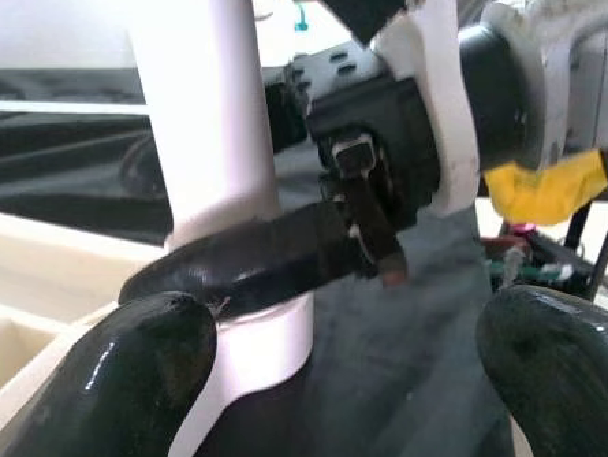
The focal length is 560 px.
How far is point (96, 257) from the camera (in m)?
0.24
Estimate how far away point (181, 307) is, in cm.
9.1
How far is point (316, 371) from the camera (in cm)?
23.6
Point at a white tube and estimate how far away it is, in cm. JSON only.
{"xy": [193, 30], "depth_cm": 15.8}
